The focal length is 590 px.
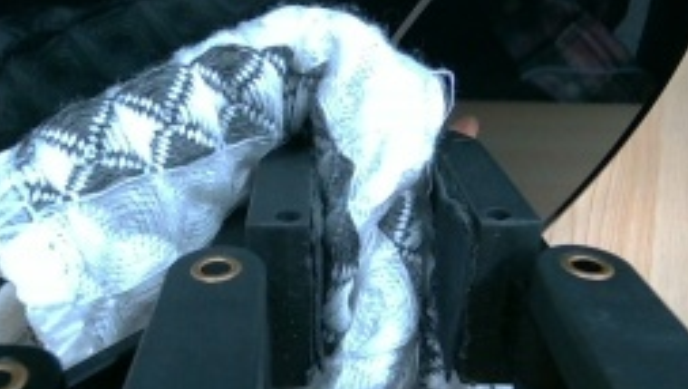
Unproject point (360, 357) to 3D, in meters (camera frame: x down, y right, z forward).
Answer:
(0.021, 0.002, 0.077)

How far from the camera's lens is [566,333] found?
0.064m

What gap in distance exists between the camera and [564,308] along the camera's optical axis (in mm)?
66

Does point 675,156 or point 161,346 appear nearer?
point 161,346

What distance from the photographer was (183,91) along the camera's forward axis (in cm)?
7.5

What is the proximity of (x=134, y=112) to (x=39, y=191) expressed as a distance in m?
0.015

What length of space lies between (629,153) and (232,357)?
269 mm

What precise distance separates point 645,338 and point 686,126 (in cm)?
28.1

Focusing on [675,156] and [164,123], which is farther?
[675,156]

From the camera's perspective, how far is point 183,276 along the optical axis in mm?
65

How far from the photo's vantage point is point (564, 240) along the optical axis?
0.794 feet

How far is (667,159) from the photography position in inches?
11.15

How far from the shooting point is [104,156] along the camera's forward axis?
0.072m

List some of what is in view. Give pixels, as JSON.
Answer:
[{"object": "patterned white cloth", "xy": [161, 178]}]

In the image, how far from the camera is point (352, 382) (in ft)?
0.254

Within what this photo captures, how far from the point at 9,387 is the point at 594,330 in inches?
2.36

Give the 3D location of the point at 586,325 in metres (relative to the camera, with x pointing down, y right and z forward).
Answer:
(0.014, 0.026, 0.064)

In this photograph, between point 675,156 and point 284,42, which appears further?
point 675,156
